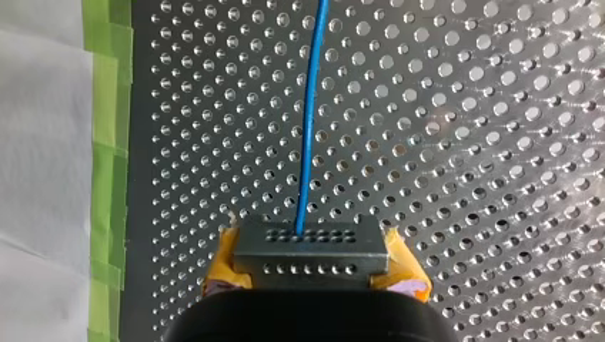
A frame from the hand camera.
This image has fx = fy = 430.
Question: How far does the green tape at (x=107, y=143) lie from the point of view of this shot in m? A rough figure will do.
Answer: About 0.40 m.

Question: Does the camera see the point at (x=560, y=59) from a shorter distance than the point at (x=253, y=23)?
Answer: Yes.

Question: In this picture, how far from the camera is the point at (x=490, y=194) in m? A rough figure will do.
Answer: It's 0.31 m away.

